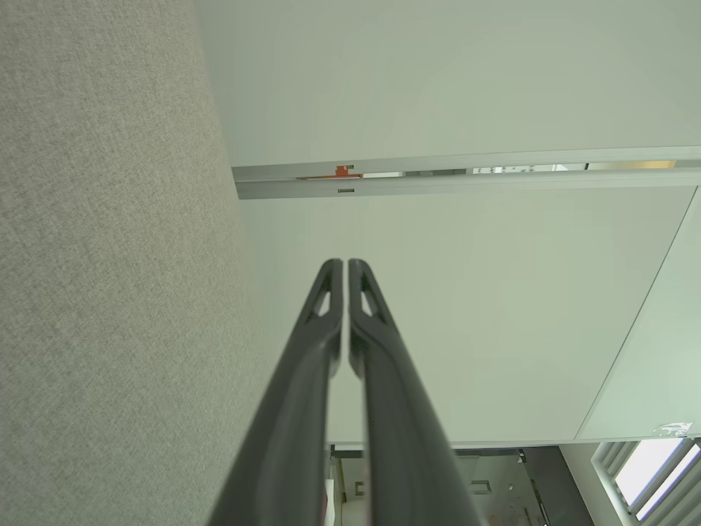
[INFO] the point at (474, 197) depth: 29.7 inches
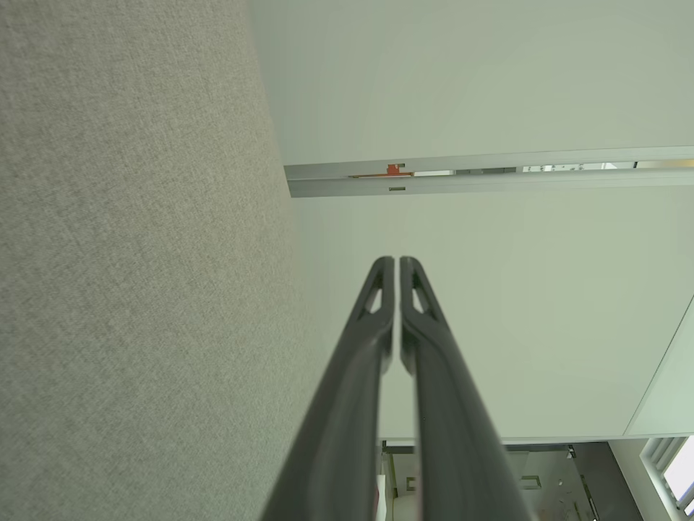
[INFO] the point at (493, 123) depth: 25.0 inches
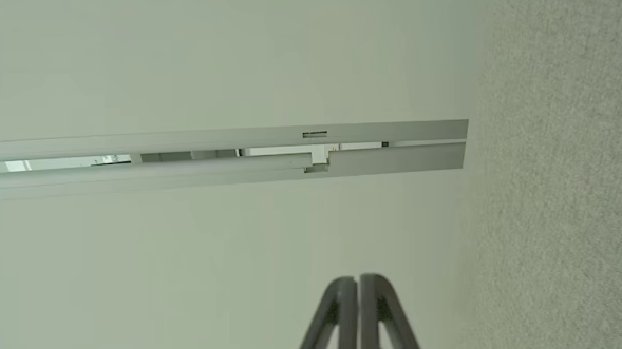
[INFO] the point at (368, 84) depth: 28.8 inches
